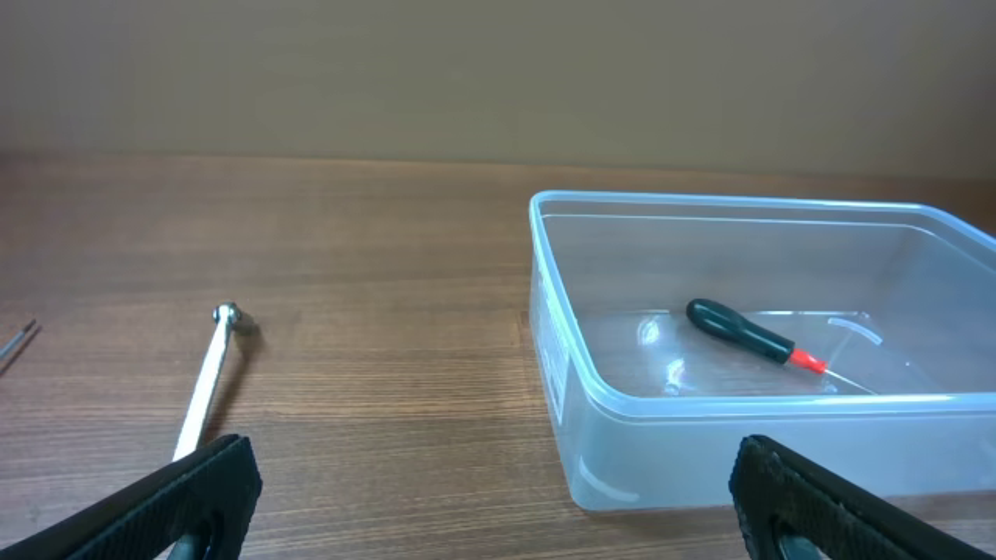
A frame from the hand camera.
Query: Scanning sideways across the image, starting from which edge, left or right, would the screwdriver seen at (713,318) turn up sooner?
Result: right
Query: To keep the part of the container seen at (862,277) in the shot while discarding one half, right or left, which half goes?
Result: left
